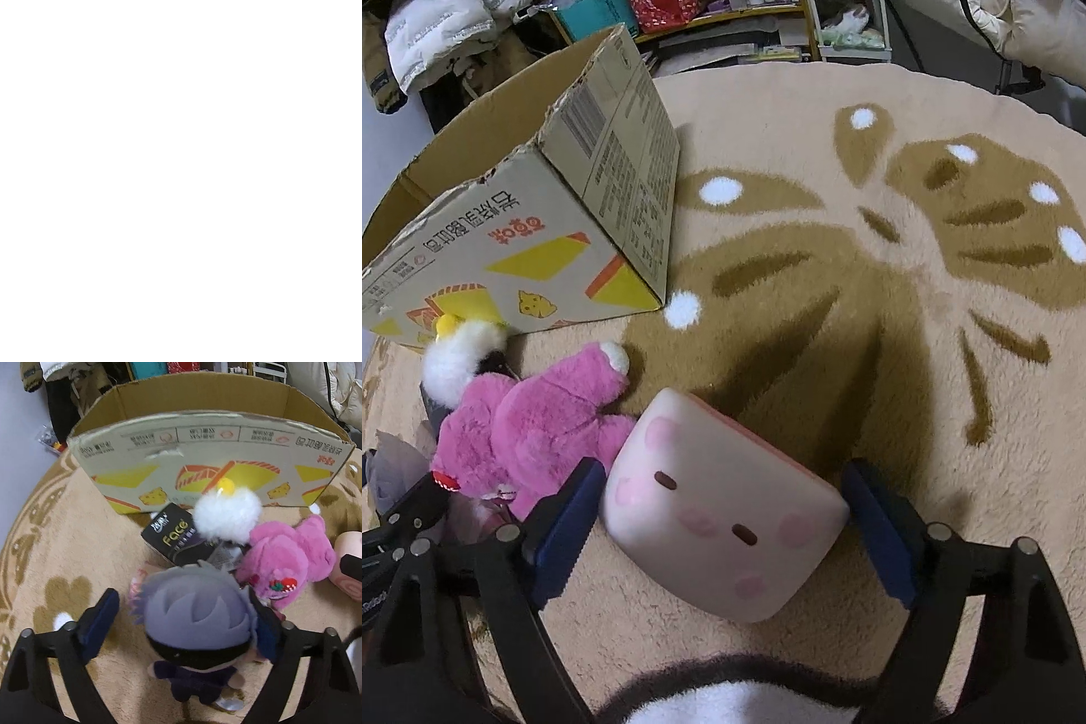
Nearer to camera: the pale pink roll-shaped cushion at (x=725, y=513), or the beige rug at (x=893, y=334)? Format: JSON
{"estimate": "pale pink roll-shaped cushion"}

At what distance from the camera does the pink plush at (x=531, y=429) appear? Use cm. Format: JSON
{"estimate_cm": 11.9}

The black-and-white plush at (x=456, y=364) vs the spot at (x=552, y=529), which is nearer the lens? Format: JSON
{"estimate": "spot at (x=552, y=529)"}

